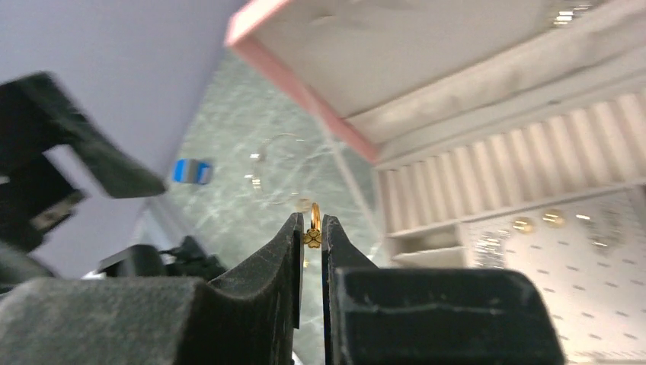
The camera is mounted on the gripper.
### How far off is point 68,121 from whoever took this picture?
about 22.9 centimetres

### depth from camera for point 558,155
about 23.5 centimetres

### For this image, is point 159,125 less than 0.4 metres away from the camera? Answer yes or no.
no

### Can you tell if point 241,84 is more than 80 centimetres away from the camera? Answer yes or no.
no

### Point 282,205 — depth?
about 48.4 centimetres

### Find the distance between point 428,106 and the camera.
about 25.2 centimetres

